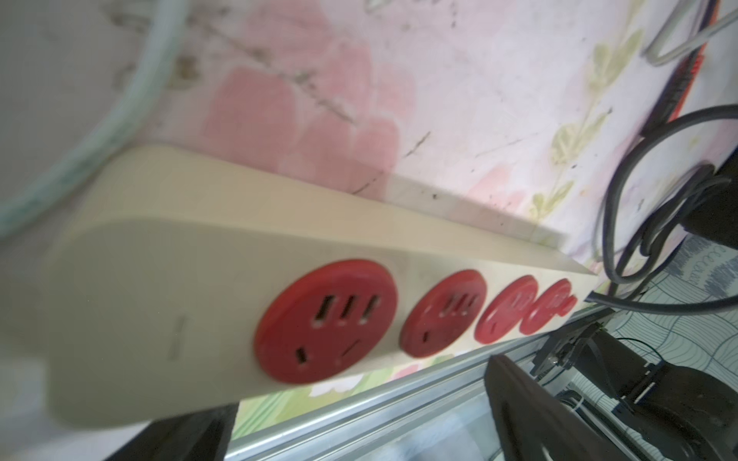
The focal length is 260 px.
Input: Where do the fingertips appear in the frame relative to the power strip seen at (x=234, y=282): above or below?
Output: below
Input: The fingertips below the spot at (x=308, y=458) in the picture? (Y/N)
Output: N
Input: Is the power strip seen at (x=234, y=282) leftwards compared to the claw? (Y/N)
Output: Y
